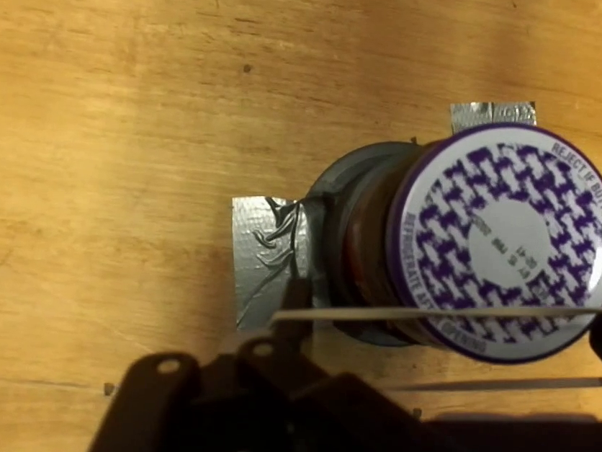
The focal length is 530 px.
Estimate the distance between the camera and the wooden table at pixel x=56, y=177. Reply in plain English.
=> The wooden table at pixel x=56, y=177 is at a depth of 25.9 cm.
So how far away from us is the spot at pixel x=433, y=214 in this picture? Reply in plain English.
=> In camera coordinates, the spot at pixel x=433, y=214 has a depth of 13.4 cm.
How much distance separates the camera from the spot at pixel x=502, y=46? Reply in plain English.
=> Relative to the camera, the spot at pixel x=502, y=46 sits at a depth of 27.5 cm.
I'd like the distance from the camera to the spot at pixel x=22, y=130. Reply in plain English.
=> The camera sees the spot at pixel x=22, y=130 at a depth of 25.8 cm.
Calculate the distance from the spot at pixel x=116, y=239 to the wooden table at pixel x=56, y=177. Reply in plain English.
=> From the spot at pixel x=116, y=239 to the wooden table at pixel x=56, y=177 it is 3.9 cm.
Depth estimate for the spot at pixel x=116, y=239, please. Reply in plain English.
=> The distance from the camera to the spot at pixel x=116, y=239 is 26.0 cm.
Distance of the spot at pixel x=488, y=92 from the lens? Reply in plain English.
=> The distance from the camera to the spot at pixel x=488, y=92 is 27.4 cm.
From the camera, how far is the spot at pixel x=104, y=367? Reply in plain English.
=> The camera is separated from the spot at pixel x=104, y=367 by 26.0 cm.
